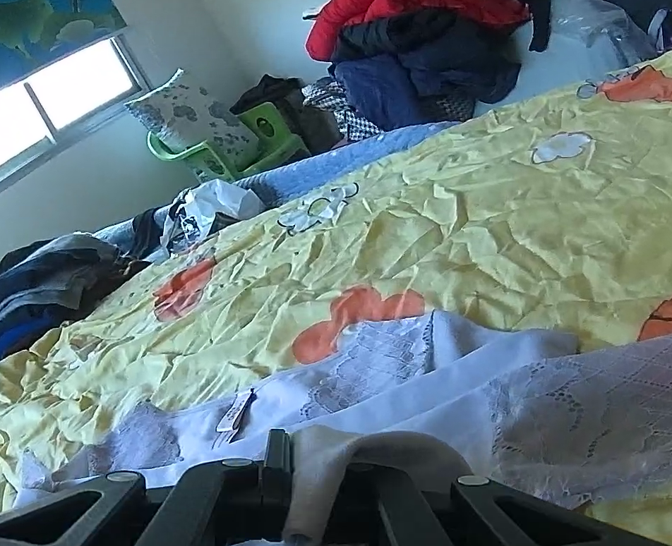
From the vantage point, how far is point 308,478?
0.090 meters

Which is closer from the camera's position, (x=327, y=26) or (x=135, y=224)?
(x=135, y=224)

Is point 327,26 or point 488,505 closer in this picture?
point 488,505

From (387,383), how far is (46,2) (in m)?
2.551

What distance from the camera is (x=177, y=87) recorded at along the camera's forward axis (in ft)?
6.962

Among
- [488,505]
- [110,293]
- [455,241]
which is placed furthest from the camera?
[110,293]

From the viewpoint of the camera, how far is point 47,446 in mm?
396

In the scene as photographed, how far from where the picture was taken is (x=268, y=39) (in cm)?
248.4

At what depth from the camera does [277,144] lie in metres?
2.278

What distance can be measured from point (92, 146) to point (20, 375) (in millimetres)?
1817

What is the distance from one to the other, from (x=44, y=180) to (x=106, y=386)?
189.9 centimetres

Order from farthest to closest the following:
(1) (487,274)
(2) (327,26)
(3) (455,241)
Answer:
1. (2) (327,26)
2. (3) (455,241)
3. (1) (487,274)

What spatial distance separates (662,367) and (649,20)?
1591 mm

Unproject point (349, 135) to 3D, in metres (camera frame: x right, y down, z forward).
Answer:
(0.045, -0.440, 1.650)

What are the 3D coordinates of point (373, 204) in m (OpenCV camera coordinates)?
(0.039, -0.071, 0.542)

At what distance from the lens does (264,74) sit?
8.697 ft

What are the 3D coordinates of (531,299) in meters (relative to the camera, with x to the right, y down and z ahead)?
(0.112, 0.014, 0.287)

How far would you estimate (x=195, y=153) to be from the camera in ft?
6.624

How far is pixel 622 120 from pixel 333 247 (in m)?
0.310

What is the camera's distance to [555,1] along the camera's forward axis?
133.0cm

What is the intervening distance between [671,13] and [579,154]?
136.7cm

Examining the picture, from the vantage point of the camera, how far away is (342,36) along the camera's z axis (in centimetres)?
147.9

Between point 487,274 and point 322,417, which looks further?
point 487,274
